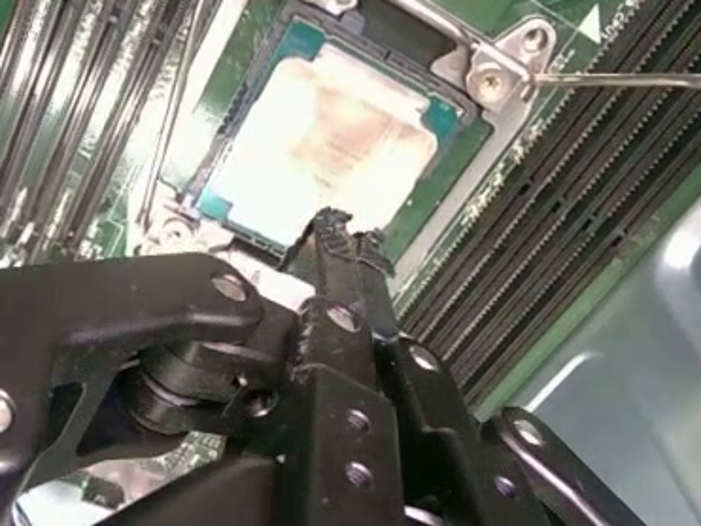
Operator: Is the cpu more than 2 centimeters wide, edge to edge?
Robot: Yes
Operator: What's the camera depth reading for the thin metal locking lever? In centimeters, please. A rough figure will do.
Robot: 17 centimeters
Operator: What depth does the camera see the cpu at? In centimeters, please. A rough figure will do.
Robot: 18 centimeters
